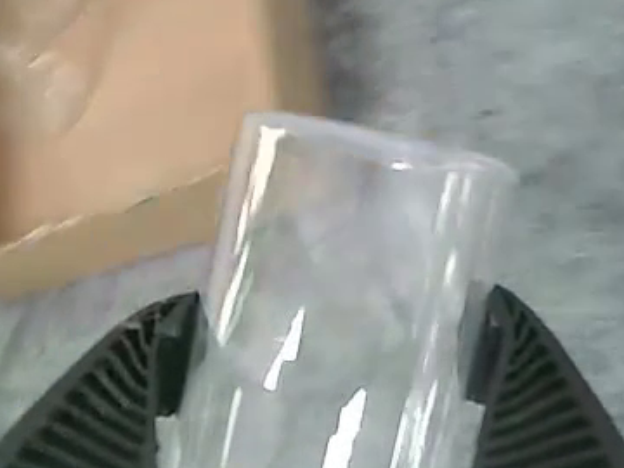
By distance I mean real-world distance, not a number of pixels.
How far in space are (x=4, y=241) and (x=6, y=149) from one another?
45 mm

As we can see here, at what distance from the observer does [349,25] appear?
0.977 feet

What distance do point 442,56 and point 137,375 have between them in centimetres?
19.9

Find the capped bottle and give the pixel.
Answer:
(344, 240)

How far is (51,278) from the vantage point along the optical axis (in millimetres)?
308

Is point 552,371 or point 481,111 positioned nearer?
point 552,371

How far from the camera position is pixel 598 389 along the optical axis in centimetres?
22.2

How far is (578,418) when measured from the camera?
9.9 cm

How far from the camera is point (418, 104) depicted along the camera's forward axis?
0.274 meters

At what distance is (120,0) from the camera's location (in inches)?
13.92

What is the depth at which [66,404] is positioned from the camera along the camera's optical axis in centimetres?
10.2

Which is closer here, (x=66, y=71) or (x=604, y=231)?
(x=604, y=231)

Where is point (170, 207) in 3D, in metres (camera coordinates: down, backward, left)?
(-0.009, -0.254, 0.046)

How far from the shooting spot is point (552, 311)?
23.3 centimetres

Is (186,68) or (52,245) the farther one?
(186,68)

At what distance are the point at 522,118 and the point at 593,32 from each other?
3.8 cm

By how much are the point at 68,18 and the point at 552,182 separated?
0.782 feet

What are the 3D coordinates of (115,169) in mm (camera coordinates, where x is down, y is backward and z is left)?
(-27, -324, 81)
